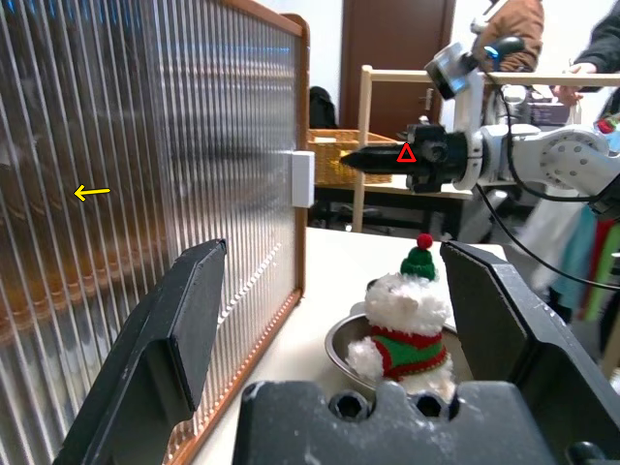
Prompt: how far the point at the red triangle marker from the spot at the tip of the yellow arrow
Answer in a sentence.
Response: A straight line from the point at the red triangle marker to the spot at the tip of the yellow arrow would be 0.307m long.

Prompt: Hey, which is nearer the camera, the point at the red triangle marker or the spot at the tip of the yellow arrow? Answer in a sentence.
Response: Depth-wise, of the point at the red triangle marker and the spot at the tip of the yellow arrow, the nearer is the spot at the tip of the yellow arrow.

